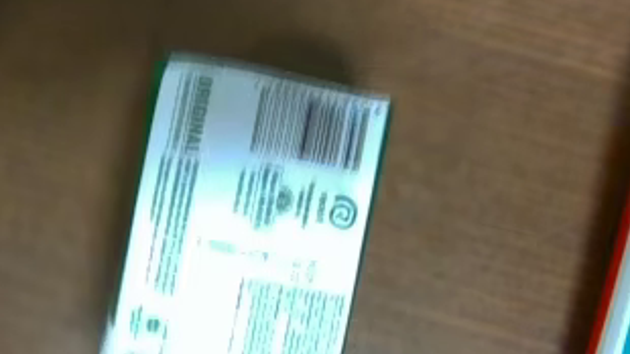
Q: which one closer to camera, the surface at (x=206, y=163) or the surface at (x=490, y=277)?
A: surface at (x=206, y=163)
Q: If I'm looking through this camera, how far away is the surface at (x=578, y=334)? Use cm. Number only.
A: 19.5
Q: Which is closer to where the photo was taken from, the surface at (x=584, y=72) or the surface at (x=157, y=186)?
A: surface at (x=157, y=186)
Q: What distance is the surface at (x=454, y=127) from the camera at? Use cm. Number only.
A: 19.1
Q: What's the range from the camera to the surface at (x=553, y=212)? Use cm. Number only.
A: 19.5
Q: Next, the distance between the surface at (x=584, y=72) and the surface at (x=578, y=334). Use cm. Number only.
A: 7.3
